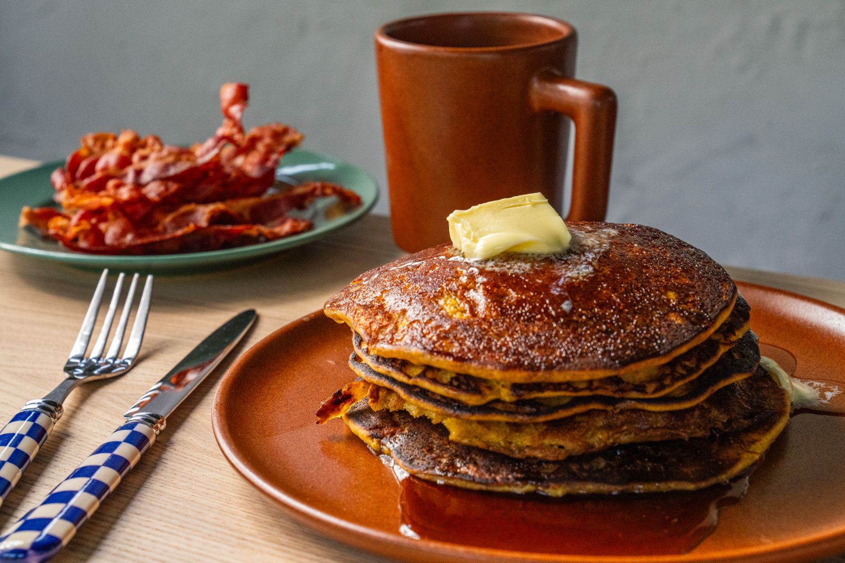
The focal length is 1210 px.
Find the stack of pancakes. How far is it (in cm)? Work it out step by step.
Location: (558, 367)
Endpoints: (351, 357), (784, 391)
Size in pixels = √((784 − 351)² + (391 − 357)²) = 434 px
Physical size ≈ 13.0 cm
Distance from the camera = focal length × physical size / size in pixels = 1210 × 13.0 / 434 = 36.2 cm
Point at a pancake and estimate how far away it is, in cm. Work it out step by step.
Location: (580, 471)
Endpoints: (371, 447), (773, 441)
Size in pixels = √((773 − 371)² + (447 − 441)²) = 402 px
Physical size ≈ 12.0 cm
Distance from the camera = focal length × physical size / size in pixels = 1210 × 12.0 / 402 = 36.1 cm
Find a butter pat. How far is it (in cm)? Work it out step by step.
Location: (509, 228)
Endpoints: (449, 230), (565, 226)
Size in pixels = √((565 − 449)² + (230 − 226)²) = 116 px
Physical size ≈ 3.8 cm
Distance from the camera = focal length × physical size / size in pixels = 1210 × 3.8 / 116 = 39.6 cm
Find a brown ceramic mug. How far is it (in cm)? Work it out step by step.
Location: (486, 118)
Endpoints: (382, 111), (613, 125)
Size in pixels = √((613 − 382)² + (125 − 111)²) = 231 px
Physical size ≈ 10.4 cm
Distance from the camera = focal length × physical size / size in pixels = 1210 × 10.4 / 231 = 54.5 cm
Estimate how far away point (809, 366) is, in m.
0.430
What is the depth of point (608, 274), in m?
0.373
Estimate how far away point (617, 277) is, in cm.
37.2
